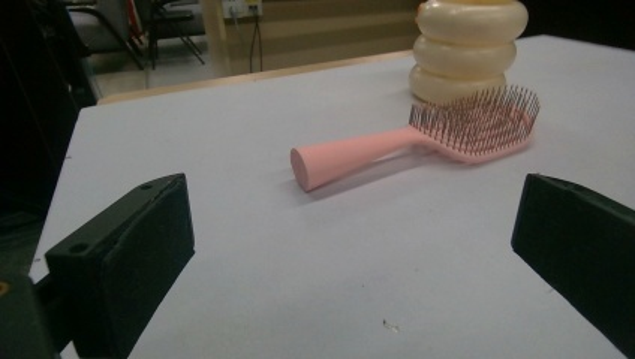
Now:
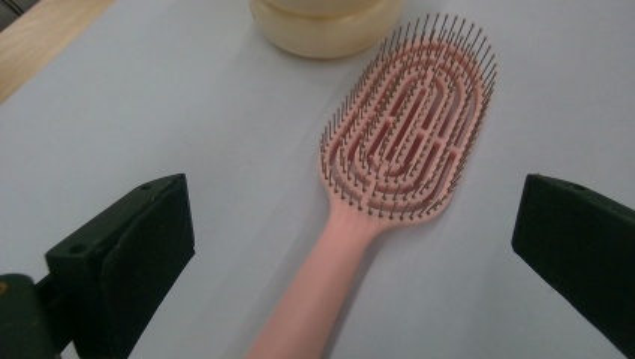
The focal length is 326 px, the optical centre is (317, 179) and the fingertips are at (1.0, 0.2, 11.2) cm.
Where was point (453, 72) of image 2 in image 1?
[509, 114]
